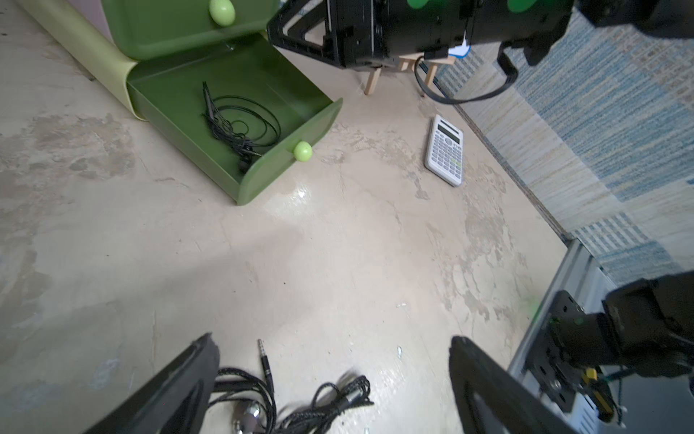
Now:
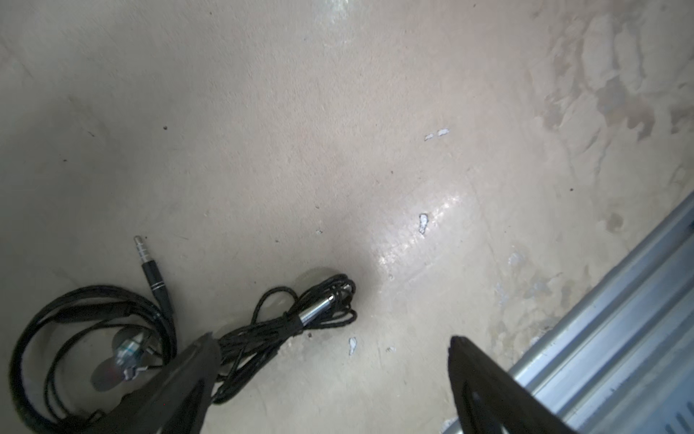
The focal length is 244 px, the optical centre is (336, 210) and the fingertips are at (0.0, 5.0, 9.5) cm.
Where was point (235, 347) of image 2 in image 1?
[303, 422]
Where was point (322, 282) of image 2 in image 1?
[353, 381]
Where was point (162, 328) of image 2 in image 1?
[267, 401]
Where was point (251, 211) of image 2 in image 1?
[318, 333]
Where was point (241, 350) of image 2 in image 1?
[308, 425]
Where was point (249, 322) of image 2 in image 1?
[311, 406]
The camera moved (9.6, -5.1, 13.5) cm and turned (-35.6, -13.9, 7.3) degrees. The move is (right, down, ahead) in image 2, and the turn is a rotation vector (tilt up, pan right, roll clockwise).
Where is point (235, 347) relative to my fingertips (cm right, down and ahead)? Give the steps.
Same point in image 1: (303, 422)
Lens distortion: small
With the camera's turn undone = (303, 422) rotated by (35.6, 13.9, -7.3) degrees = (377, 232)
Parallax in x = 377 − 235 = 142 px
Pixels from centre = 377 − 336 = 41 px
Depth = (focal length × move right − pixels from centre × move ahead) ÷ parallax = (244 × 9.6 − 41 × 13.5) ÷ 142 = (2342.4 − 553.5) ÷ 142 = 1788.9 ÷ 142 = 12.6 cm
Right of the camera ≈ -5.2 cm
Down from the camera ≈ 6.6 cm
Offset = (right, down, depth) − fingertips = (-5.2, 6.6, 12.6) − (0.0, 5.0, 9.5) = (-5.2, 1.6, 3.1) cm
Would closing now pinch that exact spot? no
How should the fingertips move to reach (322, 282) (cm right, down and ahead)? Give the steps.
Same point in image 1: (353, 381)
Lens distortion: small
With the camera's turn undone = (353, 381) rotated by (35.6, 13.9, -7.3) degrees = (417, 204)
Parallax in x = 417 − 322 = 95 px
Pixels from centre = 417 − 336 = 81 px
Depth = (focal length × move right − pixels from centre × move ahead) ÷ parallax = (244 × 9.6 − 81 × 13.5) ÷ 95 = (2342.4 − 1093.5) ÷ 95 = 1248.9 ÷ 95 = 13.1 cm
Right of the camera ≈ -0.7 cm
Down from the camera ≈ 3.7 cm
Offset = (right, down, depth) − fingertips = (-0.7, 3.7, 13.1) − (0.0, 5.0, 9.5) = (-0.7, -1.3, 3.6) cm
Would closing now pinch that exact spot? no
